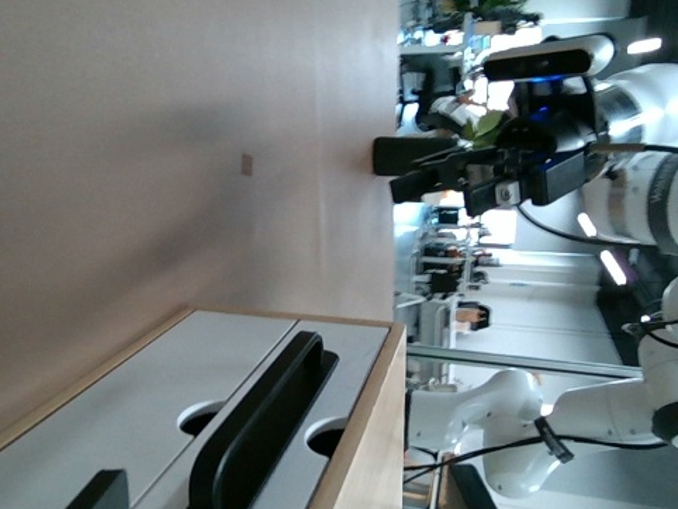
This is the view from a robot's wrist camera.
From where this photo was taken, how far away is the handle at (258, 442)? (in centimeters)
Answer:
29.3 centimeters
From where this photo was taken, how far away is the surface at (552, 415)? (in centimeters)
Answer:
95.9 centimeters
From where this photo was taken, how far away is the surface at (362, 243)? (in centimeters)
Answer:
128.0 centimeters
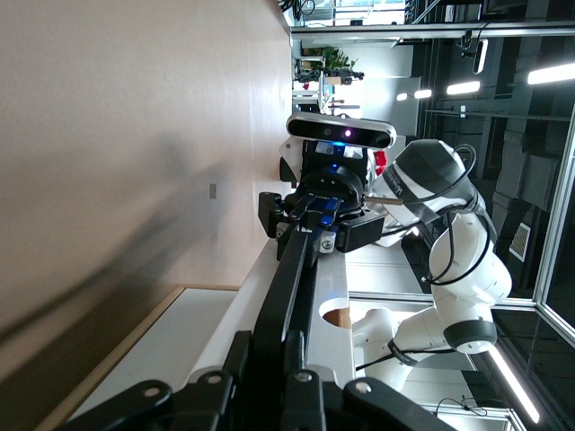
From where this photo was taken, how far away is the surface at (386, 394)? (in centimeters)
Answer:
10.6 centimeters
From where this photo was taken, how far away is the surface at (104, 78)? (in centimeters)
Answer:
27.8 centimeters
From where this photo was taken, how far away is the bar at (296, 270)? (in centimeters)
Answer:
20.6 centimeters
